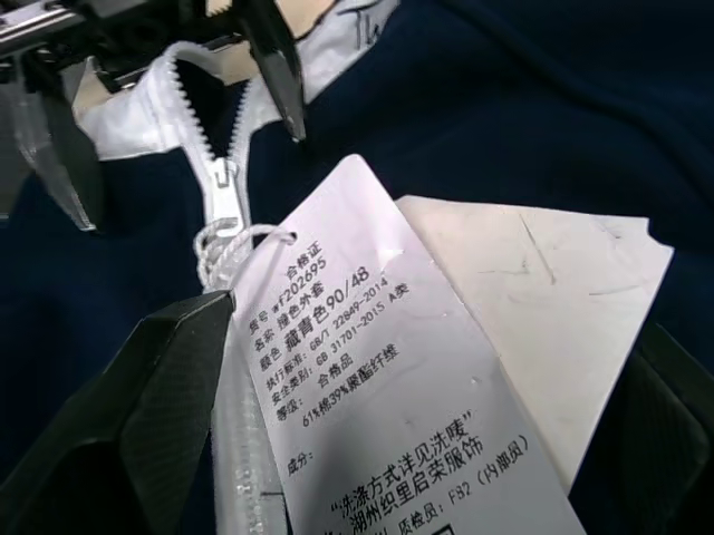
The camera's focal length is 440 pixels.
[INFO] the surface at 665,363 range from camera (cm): 6.5
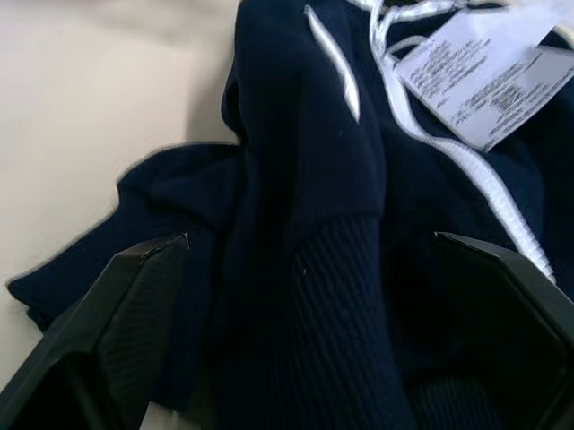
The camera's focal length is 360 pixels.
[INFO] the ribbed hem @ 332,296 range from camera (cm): 7.7
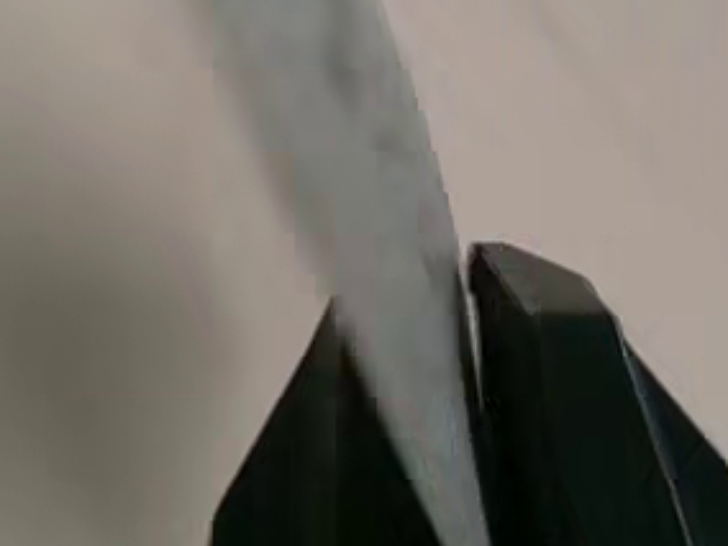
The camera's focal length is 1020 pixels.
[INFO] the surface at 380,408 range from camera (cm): 7.2
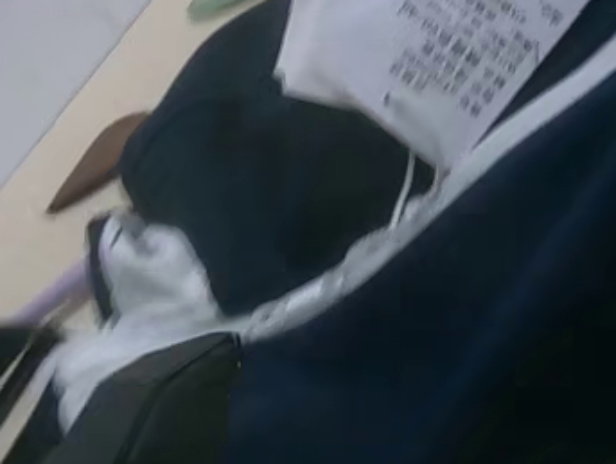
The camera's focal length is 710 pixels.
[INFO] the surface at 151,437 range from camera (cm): 7.1
